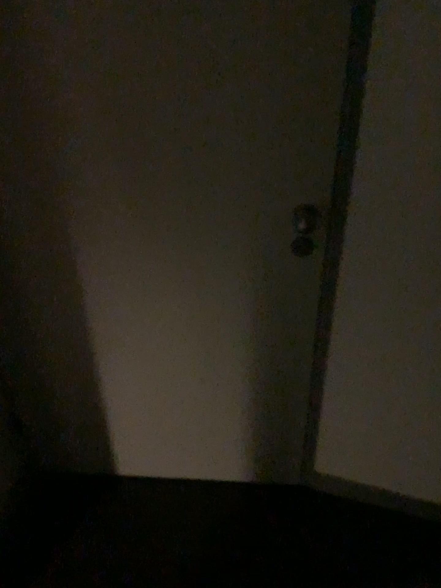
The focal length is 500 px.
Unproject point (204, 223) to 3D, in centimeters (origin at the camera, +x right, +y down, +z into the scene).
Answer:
(-4, -16, 120)

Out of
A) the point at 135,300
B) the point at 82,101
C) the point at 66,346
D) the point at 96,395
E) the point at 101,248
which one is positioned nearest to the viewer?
the point at 82,101

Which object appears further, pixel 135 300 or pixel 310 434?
pixel 310 434

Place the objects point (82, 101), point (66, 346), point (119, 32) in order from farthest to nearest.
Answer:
point (66, 346)
point (82, 101)
point (119, 32)

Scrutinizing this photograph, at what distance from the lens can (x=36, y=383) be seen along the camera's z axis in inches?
61.1

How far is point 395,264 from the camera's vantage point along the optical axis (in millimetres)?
1188

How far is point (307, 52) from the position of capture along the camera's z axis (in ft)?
3.22

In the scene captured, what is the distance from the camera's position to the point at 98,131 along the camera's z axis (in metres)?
1.10

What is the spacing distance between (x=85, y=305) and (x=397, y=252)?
821 mm

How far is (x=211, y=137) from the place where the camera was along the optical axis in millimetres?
1084

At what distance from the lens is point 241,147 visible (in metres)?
1.09

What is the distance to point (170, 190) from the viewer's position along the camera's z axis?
1162 millimetres

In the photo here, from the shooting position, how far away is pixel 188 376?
148cm

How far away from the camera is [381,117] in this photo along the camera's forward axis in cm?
103

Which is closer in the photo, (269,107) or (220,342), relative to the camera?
(269,107)

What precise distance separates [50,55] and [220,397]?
39.8 inches

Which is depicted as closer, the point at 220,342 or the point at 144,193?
the point at 144,193

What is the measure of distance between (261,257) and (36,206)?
22.2 inches

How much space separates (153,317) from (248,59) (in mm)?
695

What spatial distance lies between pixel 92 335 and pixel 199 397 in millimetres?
377

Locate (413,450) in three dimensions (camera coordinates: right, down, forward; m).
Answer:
(0.58, 0.48, 1.48)

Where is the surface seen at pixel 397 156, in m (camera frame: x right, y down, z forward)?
(0.38, -0.28, 1.05)

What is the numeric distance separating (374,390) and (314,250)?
0.48m
